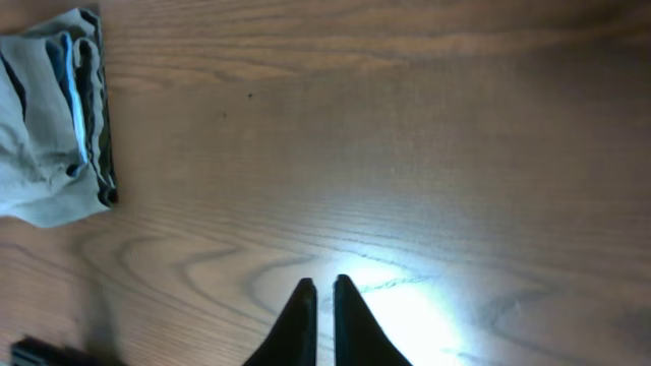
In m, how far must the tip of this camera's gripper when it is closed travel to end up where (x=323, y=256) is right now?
0.230

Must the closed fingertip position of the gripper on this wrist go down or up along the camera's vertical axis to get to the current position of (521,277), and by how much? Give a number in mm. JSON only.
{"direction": "down", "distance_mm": 40}

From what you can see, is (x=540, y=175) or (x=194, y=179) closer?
(x=540, y=175)

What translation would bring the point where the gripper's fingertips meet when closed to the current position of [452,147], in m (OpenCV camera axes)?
(0.107, -0.063, 0.176)

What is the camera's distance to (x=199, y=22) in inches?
14.39

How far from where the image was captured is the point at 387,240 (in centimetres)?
29.7

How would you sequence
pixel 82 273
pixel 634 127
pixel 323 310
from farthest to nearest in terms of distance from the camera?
1. pixel 82 273
2. pixel 323 310
3. pixel 634 127

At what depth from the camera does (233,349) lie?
1.220ft

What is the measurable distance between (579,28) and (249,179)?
0.305m

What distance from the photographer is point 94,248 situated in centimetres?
45.9

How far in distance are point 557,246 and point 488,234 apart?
4.8 centimetres

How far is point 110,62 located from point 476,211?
46.8cm

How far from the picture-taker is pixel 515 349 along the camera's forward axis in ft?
0.855

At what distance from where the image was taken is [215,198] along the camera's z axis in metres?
0.370

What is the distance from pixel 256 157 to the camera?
1.134ft

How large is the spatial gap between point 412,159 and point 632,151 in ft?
0.487

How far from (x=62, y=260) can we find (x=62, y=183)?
6.08 inches

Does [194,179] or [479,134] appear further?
[194,179]

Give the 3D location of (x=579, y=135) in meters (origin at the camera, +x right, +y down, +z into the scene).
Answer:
(0.187, -0.033, 0.237)

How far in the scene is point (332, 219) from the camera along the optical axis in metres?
0.316

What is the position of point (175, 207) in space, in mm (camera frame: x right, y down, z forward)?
(-176, 32, 394)

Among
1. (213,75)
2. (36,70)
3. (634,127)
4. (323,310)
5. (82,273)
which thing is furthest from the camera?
(82,273)

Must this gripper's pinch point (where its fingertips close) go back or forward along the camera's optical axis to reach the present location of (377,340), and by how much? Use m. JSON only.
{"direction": "back", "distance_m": 0.035}

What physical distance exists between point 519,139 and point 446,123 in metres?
0.055

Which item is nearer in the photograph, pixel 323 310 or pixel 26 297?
pixel 323 310

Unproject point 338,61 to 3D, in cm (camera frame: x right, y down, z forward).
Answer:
(1.5, -11.1, 30.5)

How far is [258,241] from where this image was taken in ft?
1.149
